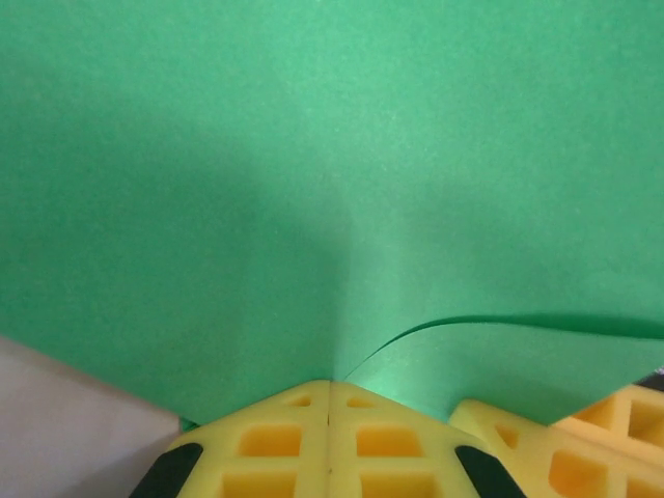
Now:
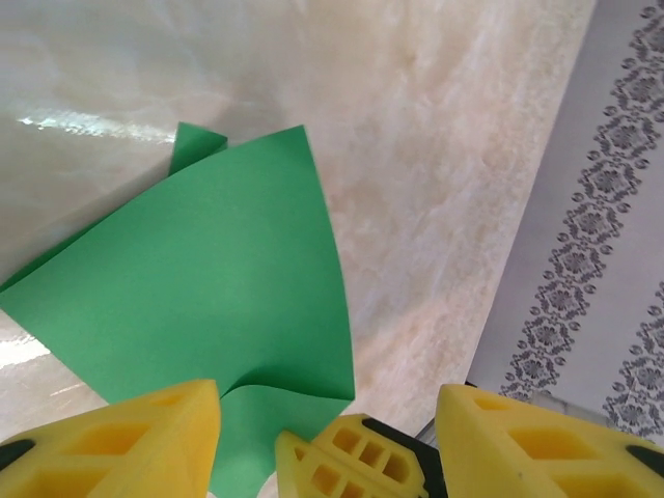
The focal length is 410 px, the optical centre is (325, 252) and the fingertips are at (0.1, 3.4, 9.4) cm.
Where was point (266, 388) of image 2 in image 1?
[470, 328]
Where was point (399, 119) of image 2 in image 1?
out of view
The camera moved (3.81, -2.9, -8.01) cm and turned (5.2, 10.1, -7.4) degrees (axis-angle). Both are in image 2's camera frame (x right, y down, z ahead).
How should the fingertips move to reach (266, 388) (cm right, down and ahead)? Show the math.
Same point in image 1: (470, 328)
Lens distortion: small
With the camera's turn undone = (470, 328) rotated by (-5.2, -10.1, 7.4) degrees = (382, 376)
Parallax in x = 382 - 266 = 116 px
Pixels from centre = 382 - 325 = 57 px
Depth = (focal length * move right - pixels from centre * move ahead) / parallax = (410 * 3.81 - 57 * (-8.01)) / 116 = (1562.1 - (-456.57)) / 116 = 2018.67 / 116 = 17.4 cm
Right of the camera = (x - centre x) * depth / focal length = (266 - 325) * 17.4 / 410 = -2.5 cm
Down from the camera = (y - centre y) * depth / focal length = (388 - 252) * 17.4 / 410 = 5.8 cm
Offset = (right, down, depth) - fingertips = (-2.5, 5.8, 17.4) - (0.1, 3.4, 9.4) = (-2.6, 2.4, 8.0) cm
Between the fingers? no
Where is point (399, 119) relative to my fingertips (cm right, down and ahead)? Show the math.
Same point in image 1: out of view, so can't triangulate
Estimated depth: about 21.7 cm
Right of the camera = (x - centre x) * depth / focal length = (399 - 325) * 21.7 / 410 = 3.9 cm
Down from the camera = (y - centre y) * depth / focal length = (119 - 252) * 21.7 / 410 = -7.0 cm
Offset = (right, down, depth) - fingertips = (3.9, -7.0, 21.7) - (0.1, 3.4, 9.4) = (3.8, -10.4, 12.3) cm
Between the fingers? no
